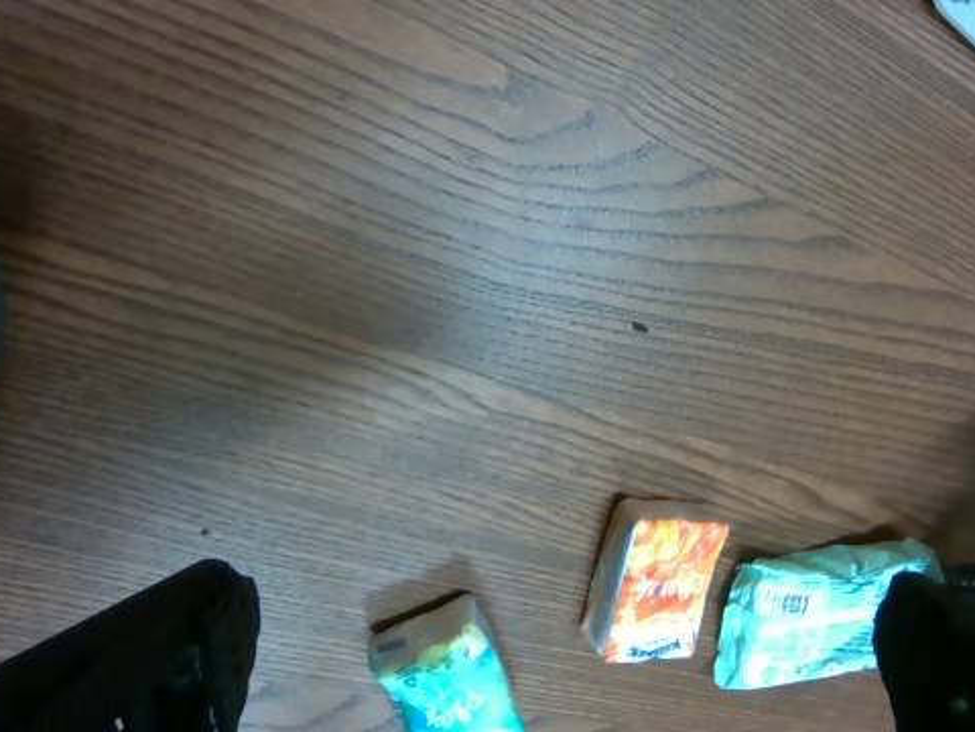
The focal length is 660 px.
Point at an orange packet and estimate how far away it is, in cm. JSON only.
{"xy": [644, 608], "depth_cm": 30.8}
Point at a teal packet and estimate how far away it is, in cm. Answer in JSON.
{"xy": [807, 596], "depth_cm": 34.0}
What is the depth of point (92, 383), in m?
0.244
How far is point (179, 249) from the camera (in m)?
0.242
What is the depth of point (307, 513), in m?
0.279
